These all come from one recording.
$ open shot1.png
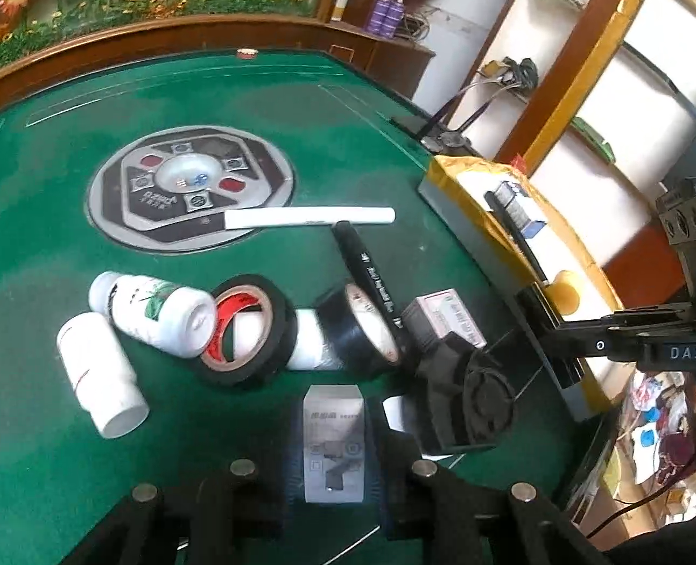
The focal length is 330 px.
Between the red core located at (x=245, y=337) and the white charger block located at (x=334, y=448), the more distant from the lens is the red core.
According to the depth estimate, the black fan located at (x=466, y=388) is 0.150 meters from the camera.
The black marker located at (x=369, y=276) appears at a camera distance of 0.231 meters.
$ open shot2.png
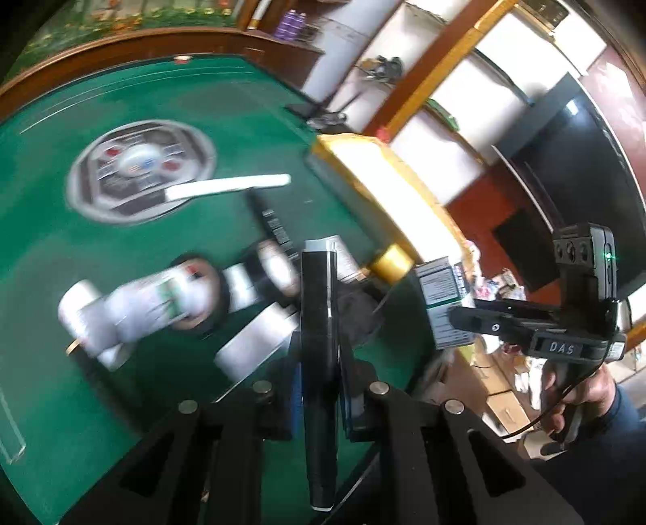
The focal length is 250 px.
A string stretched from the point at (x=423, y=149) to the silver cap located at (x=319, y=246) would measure 1.434 meters.
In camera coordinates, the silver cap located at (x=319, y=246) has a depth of 0.110 meters.
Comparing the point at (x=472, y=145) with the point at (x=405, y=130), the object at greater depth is the point at (x=405, y=130).
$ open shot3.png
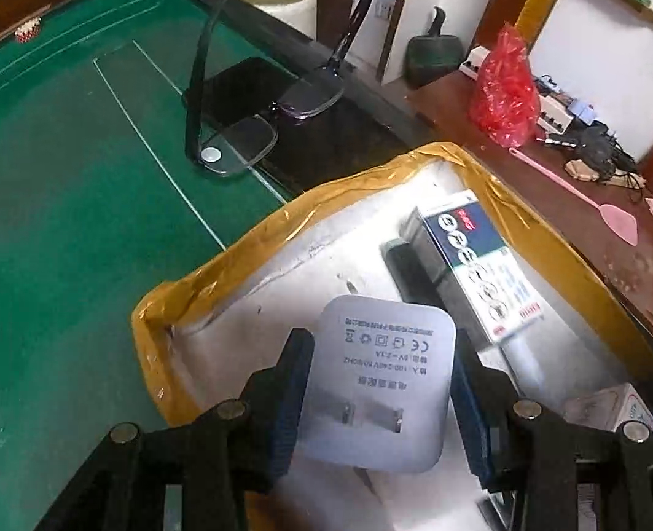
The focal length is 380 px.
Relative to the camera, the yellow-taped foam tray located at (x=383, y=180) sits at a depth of 0.190 meters.
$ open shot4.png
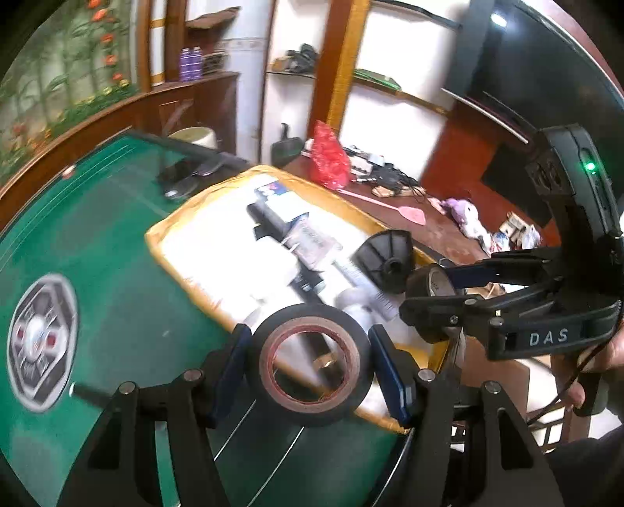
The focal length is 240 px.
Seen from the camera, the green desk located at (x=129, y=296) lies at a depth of 0.208 meters.
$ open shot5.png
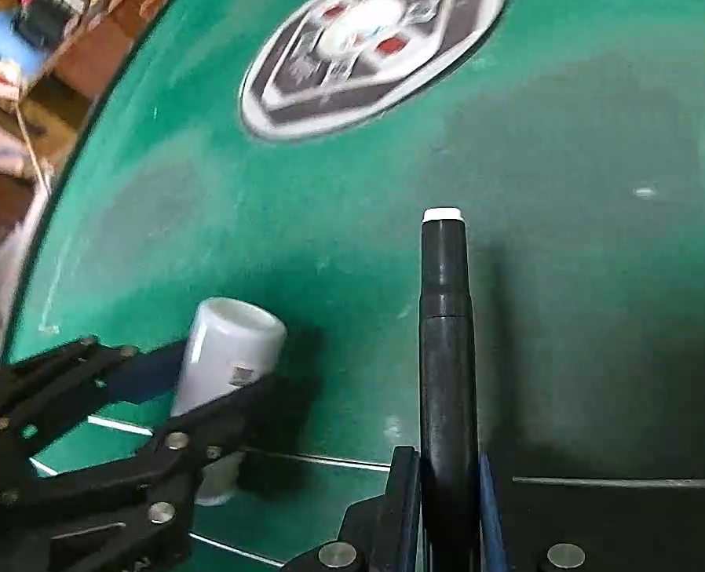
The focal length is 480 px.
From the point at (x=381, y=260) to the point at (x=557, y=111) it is 0.101 meters.
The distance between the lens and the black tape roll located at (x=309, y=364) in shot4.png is 0.188 meters.
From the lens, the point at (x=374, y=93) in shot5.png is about 0.253 meters away.
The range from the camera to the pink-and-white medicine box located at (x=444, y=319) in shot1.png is 0.199 meters.
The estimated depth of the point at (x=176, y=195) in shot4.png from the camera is 0.288 meters.
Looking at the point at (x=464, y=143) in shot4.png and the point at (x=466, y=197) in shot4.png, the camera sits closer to the point at (x=464, y=143) in shot4.png.
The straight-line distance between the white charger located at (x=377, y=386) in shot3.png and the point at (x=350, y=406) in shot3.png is 0.009 meters.
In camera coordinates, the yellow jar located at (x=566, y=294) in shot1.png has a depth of 0.287 meters.
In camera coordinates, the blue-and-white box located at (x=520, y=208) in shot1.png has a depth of 0.353 meters.
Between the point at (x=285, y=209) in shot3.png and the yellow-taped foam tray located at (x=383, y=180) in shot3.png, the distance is 0.059 meters.
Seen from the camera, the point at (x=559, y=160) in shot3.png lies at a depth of 0.840 meters.
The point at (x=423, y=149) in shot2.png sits 1.214 meters from the camera.
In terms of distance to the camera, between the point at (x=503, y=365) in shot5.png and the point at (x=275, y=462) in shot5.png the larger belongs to the point at (x=275, y=462) in shot5.png.
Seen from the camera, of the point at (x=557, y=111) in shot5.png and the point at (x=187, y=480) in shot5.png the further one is the point at (x=557, y=111) in shot5.png.
